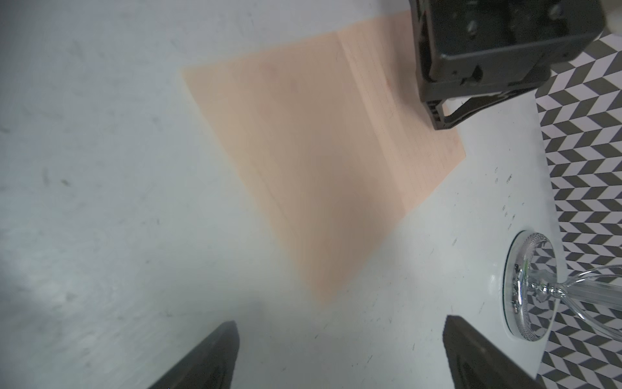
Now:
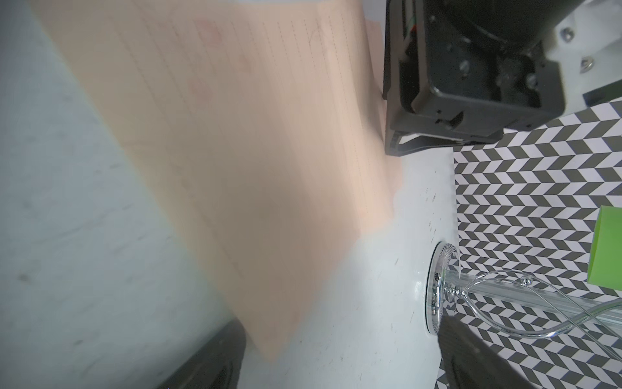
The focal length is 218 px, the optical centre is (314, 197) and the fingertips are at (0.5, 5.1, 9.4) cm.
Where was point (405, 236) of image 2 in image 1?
[462, 216]
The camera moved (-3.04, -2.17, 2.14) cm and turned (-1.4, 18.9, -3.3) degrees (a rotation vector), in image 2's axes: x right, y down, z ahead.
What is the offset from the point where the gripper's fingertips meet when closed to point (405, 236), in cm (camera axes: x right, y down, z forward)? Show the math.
Match in image 1: (462, 216)
Lens distortion: small
With the camera's turn undone = (462, 216) rotated by (1.4, -18.9, 3.3) degrees = (372, 214)
Shift in x = 372 - 405 = -33 px
Pixels from centre = 372 - 314 = 58 px
Depth = (focal length * move right - pixels from centre * move ahead) / shift = (218 * (-3.04) - 58 * 2.14) / (-33) = (-662.72 - 124.12) / (-33) = -786.84 / (-33) = 23.8 cm
Right of the camera ~ 9.9 cm
Down from the camera ~ 3.9 cm
Offset = (right, down, depth) - fingertips = (9.9, 3.9, 23.8) - (0.5, 5.1, 9.4) = (9.4, -1.2, 14.4) cm
Would the fingertips close on that exact spot? no
